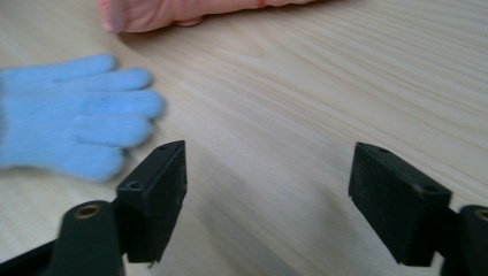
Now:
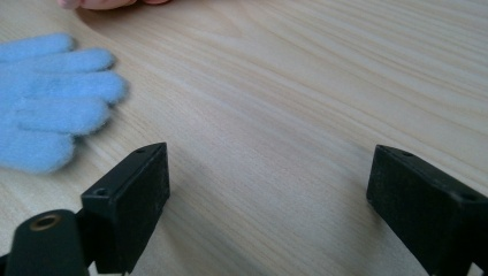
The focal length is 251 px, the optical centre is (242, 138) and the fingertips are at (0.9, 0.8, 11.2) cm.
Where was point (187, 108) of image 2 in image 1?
[218, 124]
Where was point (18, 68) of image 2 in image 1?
[72, 87]
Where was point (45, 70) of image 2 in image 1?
[94, 89]
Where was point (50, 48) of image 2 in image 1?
[96, 68]
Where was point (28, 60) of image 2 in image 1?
[80, 79]
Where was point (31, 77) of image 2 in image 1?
[83, 95]
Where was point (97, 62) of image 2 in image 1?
[138, 81]
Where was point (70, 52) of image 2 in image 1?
[114, 71]
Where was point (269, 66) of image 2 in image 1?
[292, 85]
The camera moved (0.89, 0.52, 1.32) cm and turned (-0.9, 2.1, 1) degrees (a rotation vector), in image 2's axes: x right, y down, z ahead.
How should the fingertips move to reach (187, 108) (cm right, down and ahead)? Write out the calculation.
Match in image 1: (218, 124)
Lens distortion: small
Corrected for the turn = (218, 124) rotated by (0.9, -2.1, -1) degrees = (208, 120)
Disparity in x = 208 - 187 = 21 px
Pixels from centre = 208 - 242 = -34 px
Depth = (focal length * move right - pixels from centre * move ahead) / disparity = (251 * 0.89 - (-34) * 1.32) / 21 = (223.39 - (-44.88)) / 21 = 268.27 / 21 = 12.8 cm
Right of the camera = (x - centre x) * depth / focal length = (187 - 242) * 12.8 / 251 = -2.8 cm
Down from the camera = (y - centre y) * depth / focal length = (108 - 138) * 12.8 / 251 = -1.5 cm
Offset = (right, down, depth) - fingertips = (-2.8, -1.5, 12.8) - (0.9, 0.8, 11.2) = (-3.7, -2.3, 1.6) cm
Would the fingertips close on that exact spot? no
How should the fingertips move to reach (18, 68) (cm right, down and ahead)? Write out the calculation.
Match in image 1: (72, 87)
Lens distortion: small
Corrected for the turn = (72, 87) rotated by (0.9, -2.1, -1) degrees = (57, 85)
Disparity in x = 57 - 18 = 39 px
Pixels from centre = 57 - 242 = -185 px
Depth = (focal length * move right - pixels from centre * move ahead) / disparity = (251 * 0.89 - (-185) * 1.32) / 39 = (223.39 - (-244.2)) / 39 = 467.59 / 39 = 12.0 cm
Right of the camera = (x - centre x) * depth / focal length = (18 - 242) * 12.0 / 251 = -10.7 cm
Down from the camera = (y - centre y) * depth / focal length = (68 - 138) * 12.0 / 251 = -3.3 cm
Offset = (right, down, depth) - fingertips = (-10.7, -3.3, 12.0) - (0.9, 0.8, 11.2) = (-11.6, -4.1, 0.8) cm
Would the fingertips close on that exact spot? no
